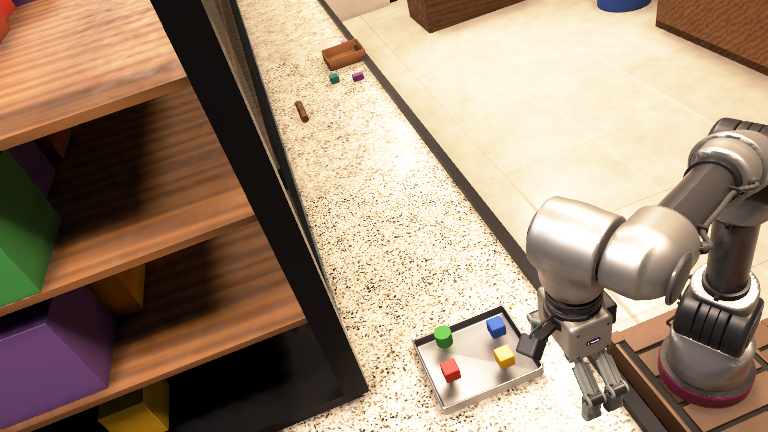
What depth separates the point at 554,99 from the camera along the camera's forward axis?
3.734m

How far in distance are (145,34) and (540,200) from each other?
2412 millimetres

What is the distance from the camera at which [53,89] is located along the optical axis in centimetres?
85.6

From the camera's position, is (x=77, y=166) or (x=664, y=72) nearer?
(x=77, y=166)

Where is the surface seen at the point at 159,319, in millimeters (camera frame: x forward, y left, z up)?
(1205, 492, -227)

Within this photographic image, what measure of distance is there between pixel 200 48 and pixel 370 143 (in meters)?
1.384

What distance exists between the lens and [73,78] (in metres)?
0.875

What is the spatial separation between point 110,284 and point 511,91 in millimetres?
3306

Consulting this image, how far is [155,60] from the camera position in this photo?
85.2 centimetres

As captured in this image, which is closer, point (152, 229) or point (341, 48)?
point (152, 229)

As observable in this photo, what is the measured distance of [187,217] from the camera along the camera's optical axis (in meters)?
0.975

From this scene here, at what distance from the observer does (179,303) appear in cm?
122.9

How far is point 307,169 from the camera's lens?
6.701ft

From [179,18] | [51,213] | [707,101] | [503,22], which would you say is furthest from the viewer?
[503,22]

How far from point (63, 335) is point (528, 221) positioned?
7.665ft

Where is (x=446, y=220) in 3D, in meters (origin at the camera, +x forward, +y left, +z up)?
(1.657, -0.188, -0.014)

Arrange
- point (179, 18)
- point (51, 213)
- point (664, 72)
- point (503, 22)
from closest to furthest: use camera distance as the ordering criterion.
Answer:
point (179, 18) → point (51, 213) → point (664, 72) → point (503, 22)

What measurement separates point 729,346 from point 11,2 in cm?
178.2

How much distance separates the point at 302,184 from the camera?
6.479ft

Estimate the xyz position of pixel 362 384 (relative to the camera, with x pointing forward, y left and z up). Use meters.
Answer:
(1.214, 0.047, -0.372)

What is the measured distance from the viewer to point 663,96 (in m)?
3.480

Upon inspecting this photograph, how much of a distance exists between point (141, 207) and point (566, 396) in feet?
3.070
